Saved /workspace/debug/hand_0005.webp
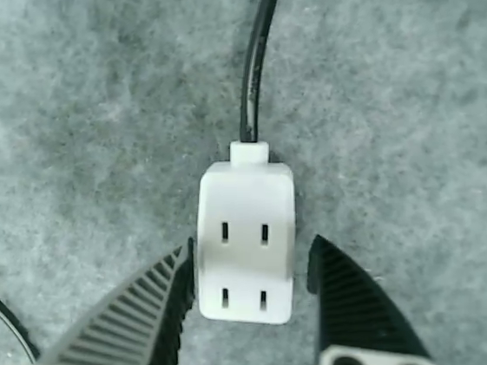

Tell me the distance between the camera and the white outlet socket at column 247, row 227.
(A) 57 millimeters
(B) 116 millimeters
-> B
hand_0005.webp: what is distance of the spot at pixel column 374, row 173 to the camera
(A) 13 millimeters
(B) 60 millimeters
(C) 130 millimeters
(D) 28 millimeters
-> C
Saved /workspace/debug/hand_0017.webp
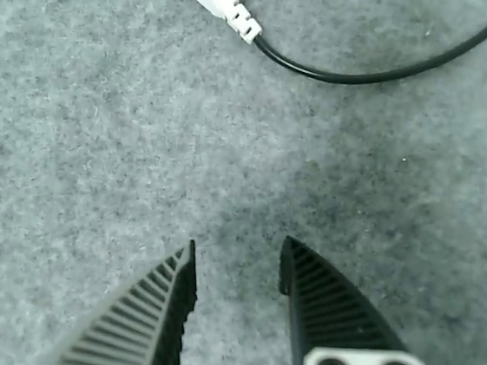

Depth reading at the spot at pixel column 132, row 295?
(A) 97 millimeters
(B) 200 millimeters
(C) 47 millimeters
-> A
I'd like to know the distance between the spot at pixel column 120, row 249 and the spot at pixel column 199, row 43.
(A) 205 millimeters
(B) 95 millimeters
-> B
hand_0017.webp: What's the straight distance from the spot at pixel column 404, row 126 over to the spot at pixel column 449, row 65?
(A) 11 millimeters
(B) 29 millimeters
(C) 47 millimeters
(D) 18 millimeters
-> B
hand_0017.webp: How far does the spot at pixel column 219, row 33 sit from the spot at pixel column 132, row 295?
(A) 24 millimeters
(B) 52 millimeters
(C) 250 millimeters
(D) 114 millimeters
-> D
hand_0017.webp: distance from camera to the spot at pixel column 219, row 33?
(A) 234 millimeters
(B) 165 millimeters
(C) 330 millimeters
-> B
